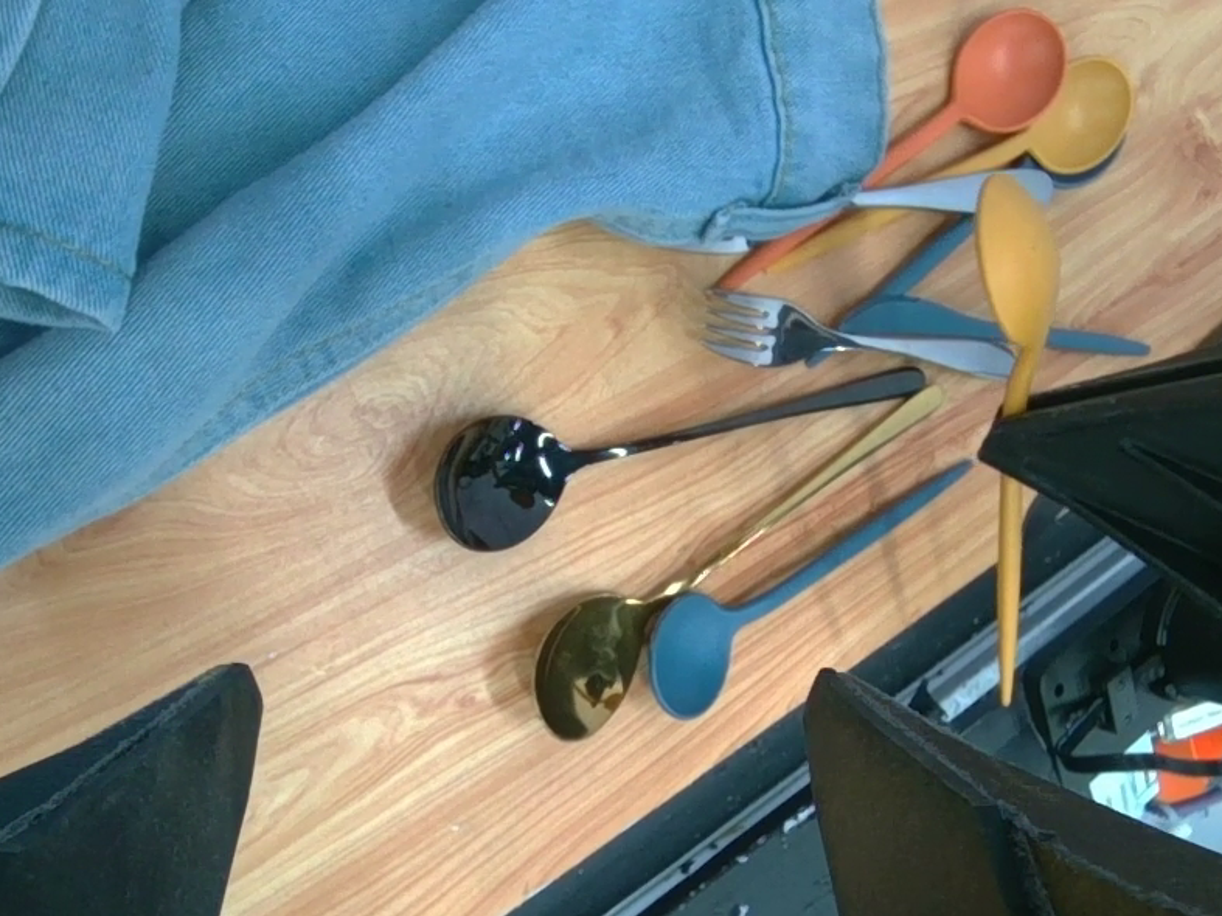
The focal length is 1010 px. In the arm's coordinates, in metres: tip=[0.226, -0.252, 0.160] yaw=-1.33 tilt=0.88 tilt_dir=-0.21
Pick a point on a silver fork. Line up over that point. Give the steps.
Silver fork: at (760, 331)
Going straight down, the gripper lands at: (285, 580)
Error right in the image ≈ 0.162 m
Error up in the image ≈ 0.079 m
Image right, in the arm's axes = (cos(yaw), sin(yaw)) = (cos(-1.33), sin(-1.33)) = (0.238, -0.971)
Image up, in the arm's axes = (-sin(yaw), cos(yaw)) = (0.971, 0.238)
Move = error right · image right + error up · image up = 0.162 · (0.238, -0.971) + 0.079 · (0.971, 0.238) = (0.115, -0.139) m
New position = tip + move = (0.226, -0.252) + (0.115, -0.139) = (0.341, -0.391) m
Distance to move = √(0.115² + (-0.139)²) = 0.180 m
Lined up to begin with (within 0.02 m)? 0.180 ≥ 0.02, so no
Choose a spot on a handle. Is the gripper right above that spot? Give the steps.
Handle: at (926, 401)
Going straight down, the gripper lands at: (285, 580)
Error right in the image ≈ 0.247 m
Error up in the image ≈ 0.058 m
Image right, in the arm's axes = (cos(yaw), sin(yaw)) = (cos(-1.33), sin(-1.33)) = (0.238, -0.971)
Image up, in the arm's axes = (-sin(yaw), cos(yaw)) = (0.971, 0.238)
Move = error right · image right + error up · image up = 0.247 · (0.238, -0.971) + 0.058 · (0.971, 0.238) = (0.115, -0.226) m
New position = tip + move = (0.226, -0.252) + (0.115, -0.226) = (0.341, -0.478) m
Distance to move = √(0.115² + (-0.226)²) = 0.254 m
Lined up (within 0.02 m)? 0.254 ≥ 0.02, so no
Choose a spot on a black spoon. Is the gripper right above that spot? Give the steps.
Black spoon: at (511, 463)
Going straight down, the gripper lands at: (285, 580)
Error right in the image ≈ 0.060 m
Error up in the image ≈ 0.033 m
Image right, in the arm's axes = (cos(yaw), sin(yaw)) = (cos(-1.33), sin(-1.33)) = (0.238, -0.971)
Image up, in the arm's axes = (-sin(yaw), cos(yaw)) = (0.971, 0.238)
Move = error right · image right + error up · image up = 0.060 · (0.238, -0.971) + 0.033 · (0.971, 0.238) = (0.046, -0.050) m
New position = tip + move = (0.226, -0.252) + (0.046, -0.050) = (0.272, -0.302) m
Distance to move = √(0.046² + (-0.050)²) = 0.068 m
Lined up (within 0.02 m)? 0.068 ≥ 0.02, so no
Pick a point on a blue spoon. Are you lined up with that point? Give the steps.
Blue spoon: at (697, 626)
Going straight down, the gripper lands at: (285, 580)
Error right in the image ≈ 0.138 m
Error up in the image ≈ -0.021 m
Image right, in the arm's axes = (cos(yaw), sin(yaw)) = (cos(-1.33), sin(-1.33)) = (0.238, -0.971)
Image up, in the arm's axes = (-sin(yaw), cos(yaw)) = (0.971, 0.238)
Move = error right · image right + error up · image up = 0.138 · (0.238, -0.971) + (-0.021) · (0.971, 0.238) = (0.012, -0.139) m
New position = tip + move = (0.226, -0.252) + (0.012, -0.139) = (0.238, -0.391) m
Distance to move = √(0.012² + (-0.139)²) = 0.140 m
Lined up (within 0.02 m)? 0.140 ≥ 0.02, so no
